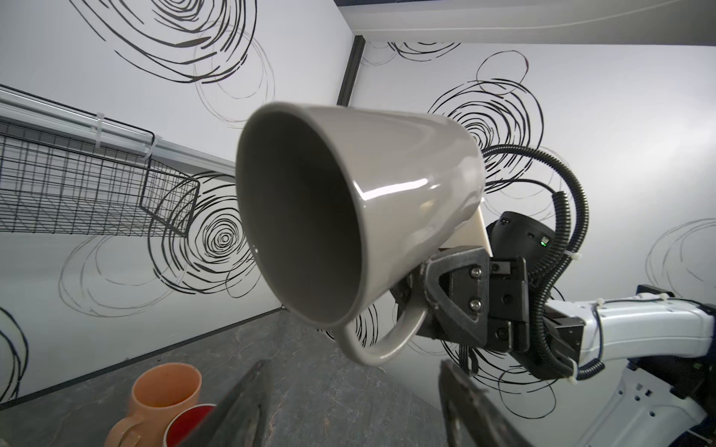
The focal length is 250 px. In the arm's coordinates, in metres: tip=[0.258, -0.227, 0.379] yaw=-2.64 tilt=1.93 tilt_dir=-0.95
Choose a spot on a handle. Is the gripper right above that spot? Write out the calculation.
Handle: pixel (123, 427)
Going straight down, the gripper lands: below the image
Gap right in the image ≈ -0.222 m
Gap up in the image ≈ 0.209 m
Image right, in the arm's axes = (cos(yaw), sin(yaw)) = (cos(-2.64), sin(-2.64)) = (-0.877, -0.481)
Image up, in the arm's axes = (-sin(yaw), cos(yaw)) = (0.481, -0.877)
Move = gap right × image right + gap up × image up = -0.222 × (-0.877, -0.481) + 0.209 × (0.481, -0.877) = (0.295, -0.077) m
New position = tip + move = (0.258, -0.227) + (0.295, -0.077) = (0.553, -0.304) m
Distance to move = √(0.295² + (-0.077)²) = 0.305 m
Lined up (within 0.02 m)? 0.305 ≥ 0.02, so no
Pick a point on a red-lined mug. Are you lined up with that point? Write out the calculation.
Red-lined mug: pixel (187, 419)
Going straight down, the gripper lands: below the image
Gap right in the image ≈ -0.164 m
Gap up in the image ≈ 0.256 m
Image right, in the arm's axes = (cos(yaw), sin(yaw)) = (cos(-2.64), sin(-2.64)) = (-0.877, -0.481)
Image up, in the arm's axes = (-sin(yaw), cos(yaw)) = (0.481, -0.877)
Move = gap right × image right + gap up × image up = -0.164 × (-0.877, -0.481) + 0.256 × (0.481, -0.877) = (0.267, -0.146) m
New position = tip + move = (0.258, -0.227) + (0.267, -0.146) = (0.525, -0.373) m
Distance to move = √(0.267² + (-0.146)²) = 0.304 m
Lined up (within 0.02 m)? 0.304 ≥ 0.02, so no
